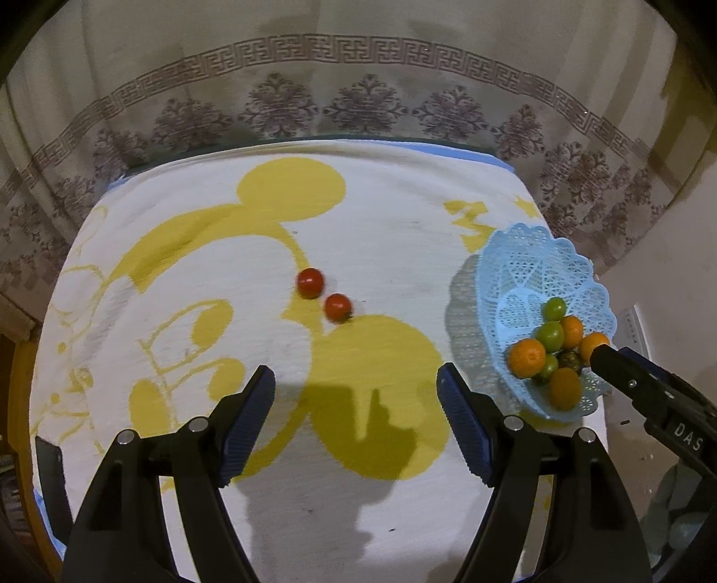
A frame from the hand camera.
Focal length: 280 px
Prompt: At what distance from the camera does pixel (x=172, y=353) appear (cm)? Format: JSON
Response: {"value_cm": 23.5}

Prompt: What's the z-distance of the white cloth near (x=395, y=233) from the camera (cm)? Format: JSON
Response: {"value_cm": 31.3}

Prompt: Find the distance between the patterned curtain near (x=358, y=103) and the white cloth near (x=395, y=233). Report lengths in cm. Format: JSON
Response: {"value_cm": 25.9}

